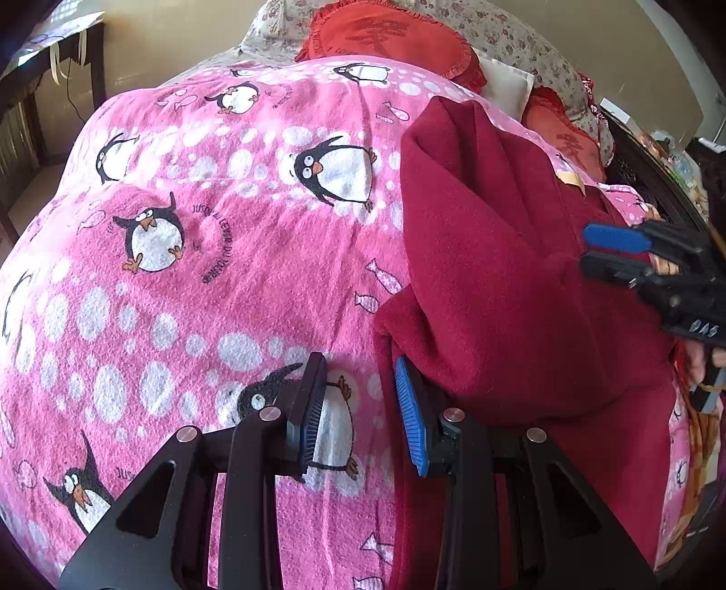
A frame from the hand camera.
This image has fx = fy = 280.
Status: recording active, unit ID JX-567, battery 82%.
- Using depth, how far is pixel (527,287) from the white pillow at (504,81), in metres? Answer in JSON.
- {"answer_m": 0.733}
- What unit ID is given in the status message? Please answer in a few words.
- JX-567
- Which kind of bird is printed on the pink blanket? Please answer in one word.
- Penguin
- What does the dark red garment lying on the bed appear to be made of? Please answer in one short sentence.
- It appears to be made of soft fleece fabric.
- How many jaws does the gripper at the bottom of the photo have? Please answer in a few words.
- Two jaws
